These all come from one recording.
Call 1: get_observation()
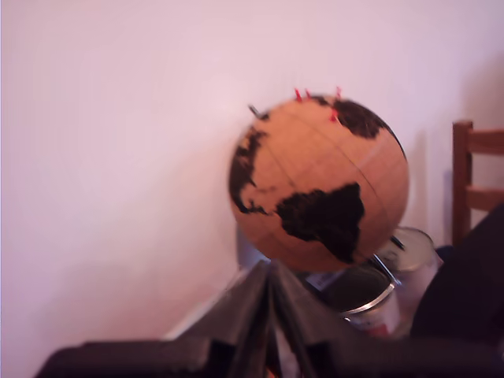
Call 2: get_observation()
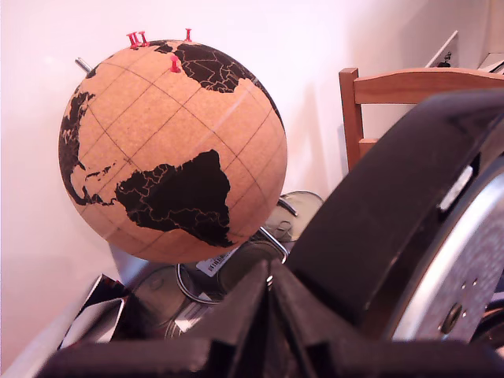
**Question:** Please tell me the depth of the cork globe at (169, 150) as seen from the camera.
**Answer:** 0.302m.

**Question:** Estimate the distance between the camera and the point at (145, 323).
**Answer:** 0.469m.

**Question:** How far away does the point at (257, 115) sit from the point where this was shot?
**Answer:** 0.341m.

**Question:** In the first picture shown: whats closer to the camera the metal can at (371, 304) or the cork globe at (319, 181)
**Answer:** The cork globe.

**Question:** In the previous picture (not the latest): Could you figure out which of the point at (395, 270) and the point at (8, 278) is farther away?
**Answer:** The point at (395, 270).

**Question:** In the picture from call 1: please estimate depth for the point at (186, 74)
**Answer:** 0.508m.

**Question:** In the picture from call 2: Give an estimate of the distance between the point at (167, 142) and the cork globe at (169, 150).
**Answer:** 0.007m.

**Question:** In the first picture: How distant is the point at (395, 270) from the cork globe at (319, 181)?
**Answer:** 0.266m.

